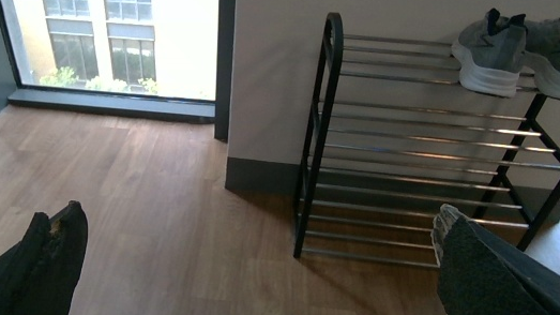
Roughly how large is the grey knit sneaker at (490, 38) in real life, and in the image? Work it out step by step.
True size ≈ 12.5 cm
Edge pixels: (480, 91), (496, 10)
Size in pixels = √((496 - 480)² + (91 - 10)²) = 83 px
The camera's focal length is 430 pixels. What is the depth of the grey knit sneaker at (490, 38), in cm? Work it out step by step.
Depth = focal length × true size / size in pixels = 430 × 12.5 / 83 = 64.8 cm
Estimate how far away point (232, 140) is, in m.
1.039
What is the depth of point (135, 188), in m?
1.145
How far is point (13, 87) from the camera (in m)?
1.541
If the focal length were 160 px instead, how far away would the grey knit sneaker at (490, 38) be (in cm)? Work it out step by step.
Depth = focal length × true size / size in pixels = 160 × 12.5 / 83 = 24.1 cm
